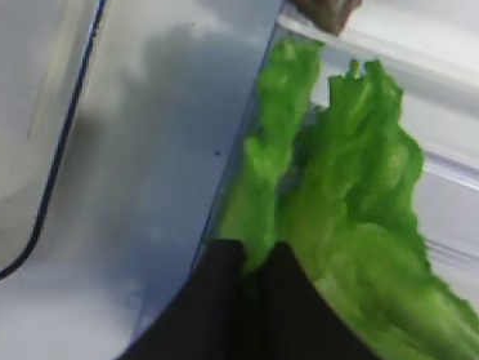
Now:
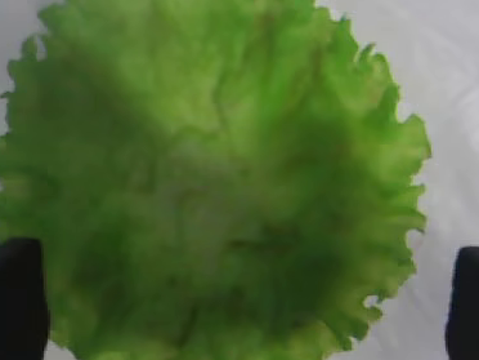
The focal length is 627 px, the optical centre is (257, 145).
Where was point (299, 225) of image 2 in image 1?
out of view
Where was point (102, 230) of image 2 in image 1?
out of view
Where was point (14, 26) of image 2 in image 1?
out of view
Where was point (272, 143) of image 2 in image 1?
out of view
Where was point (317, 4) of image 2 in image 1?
out of view
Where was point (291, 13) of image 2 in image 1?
out of view
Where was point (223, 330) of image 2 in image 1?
out of view
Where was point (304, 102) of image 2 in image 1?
out of view
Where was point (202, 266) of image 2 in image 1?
out of view
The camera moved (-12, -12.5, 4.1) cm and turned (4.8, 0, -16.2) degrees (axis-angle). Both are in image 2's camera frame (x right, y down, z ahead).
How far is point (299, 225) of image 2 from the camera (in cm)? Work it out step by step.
Match in image 1: out of view, so can't triangulate
Depth: about 16.0 cm
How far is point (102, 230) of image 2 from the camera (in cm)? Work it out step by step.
Match in image 1: out of view, so can't triangulate
Depth: about 16.9 cm
